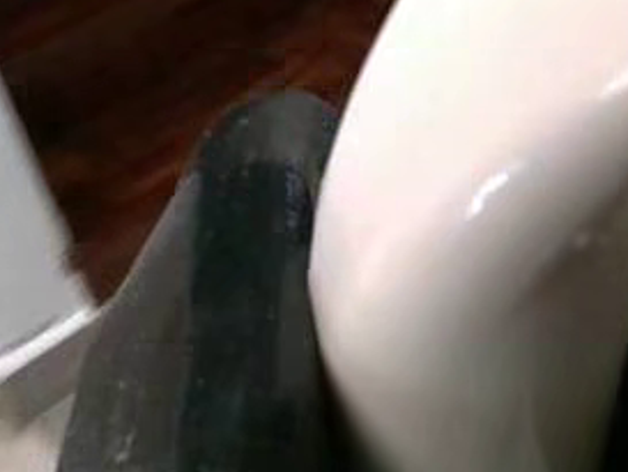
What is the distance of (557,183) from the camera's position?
0.066 m

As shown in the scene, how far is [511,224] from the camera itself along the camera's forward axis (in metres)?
0.063

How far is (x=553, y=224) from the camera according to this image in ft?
0.211

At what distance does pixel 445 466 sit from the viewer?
63 mm

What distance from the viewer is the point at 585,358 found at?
0.205ft
